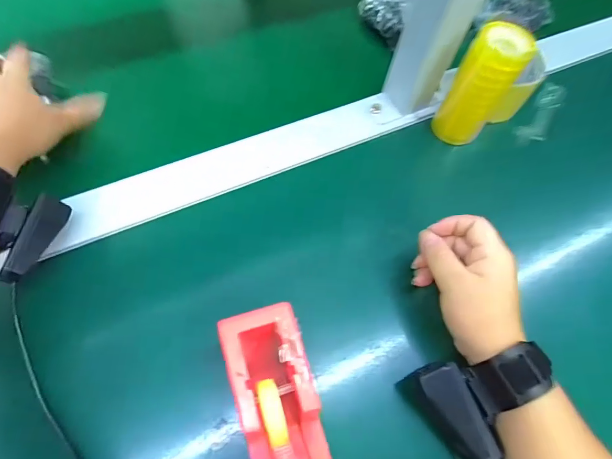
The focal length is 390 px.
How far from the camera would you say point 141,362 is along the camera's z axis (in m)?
0.35

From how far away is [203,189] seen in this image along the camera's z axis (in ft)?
1.24

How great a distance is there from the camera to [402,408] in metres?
0.33

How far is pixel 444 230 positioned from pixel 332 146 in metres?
0.15

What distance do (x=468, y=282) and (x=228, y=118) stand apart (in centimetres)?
45.9

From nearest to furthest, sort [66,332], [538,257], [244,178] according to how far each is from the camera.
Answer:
[66,332] → [244,178] → [538,257]

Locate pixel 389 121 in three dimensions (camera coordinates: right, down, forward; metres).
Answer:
(0.092, -0.119, 0.430)

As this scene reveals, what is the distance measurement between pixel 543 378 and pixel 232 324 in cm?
21.1

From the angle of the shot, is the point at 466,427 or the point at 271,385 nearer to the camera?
the point at 271,385

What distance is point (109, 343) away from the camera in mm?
344

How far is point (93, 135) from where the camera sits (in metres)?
0.54

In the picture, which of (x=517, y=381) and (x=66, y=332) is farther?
(x=66, y=332)

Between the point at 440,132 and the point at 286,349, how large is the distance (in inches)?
11.89

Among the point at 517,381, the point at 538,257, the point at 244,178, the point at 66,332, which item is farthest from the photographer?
the point at 538,257

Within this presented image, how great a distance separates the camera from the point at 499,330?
0.28 m

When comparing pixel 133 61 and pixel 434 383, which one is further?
pixel 133 61

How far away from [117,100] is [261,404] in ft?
1.61

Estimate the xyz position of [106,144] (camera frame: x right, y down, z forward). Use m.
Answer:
(-0.280, -0.120, 0.548)

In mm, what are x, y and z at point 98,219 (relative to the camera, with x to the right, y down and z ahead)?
(-182, -9, 343)

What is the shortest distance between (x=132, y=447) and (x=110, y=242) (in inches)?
6.89

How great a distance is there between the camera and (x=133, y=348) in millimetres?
353

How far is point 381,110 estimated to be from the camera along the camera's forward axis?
1.436 ft

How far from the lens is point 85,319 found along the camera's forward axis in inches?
13.23
